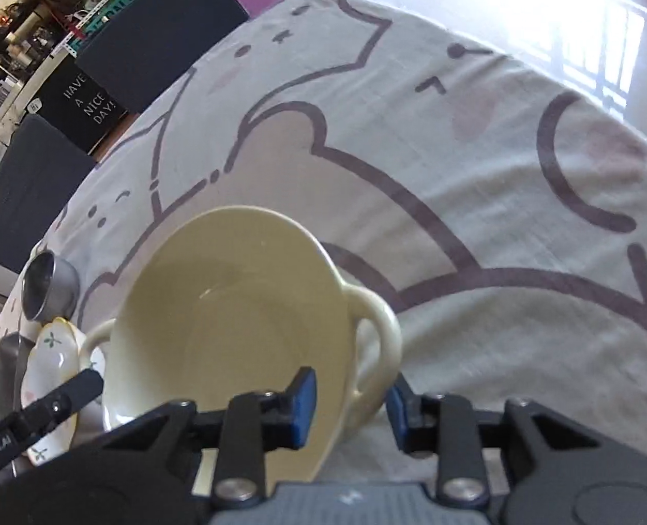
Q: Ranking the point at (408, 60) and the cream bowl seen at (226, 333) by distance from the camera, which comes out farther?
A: point at (408, 60)
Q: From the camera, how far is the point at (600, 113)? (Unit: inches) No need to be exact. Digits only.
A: 7
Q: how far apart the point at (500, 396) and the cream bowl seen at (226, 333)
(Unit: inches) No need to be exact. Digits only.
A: 5
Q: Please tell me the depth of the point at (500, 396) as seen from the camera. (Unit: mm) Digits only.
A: 157
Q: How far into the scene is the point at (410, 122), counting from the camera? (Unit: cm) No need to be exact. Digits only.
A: 24
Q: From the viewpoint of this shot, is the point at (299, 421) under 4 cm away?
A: no
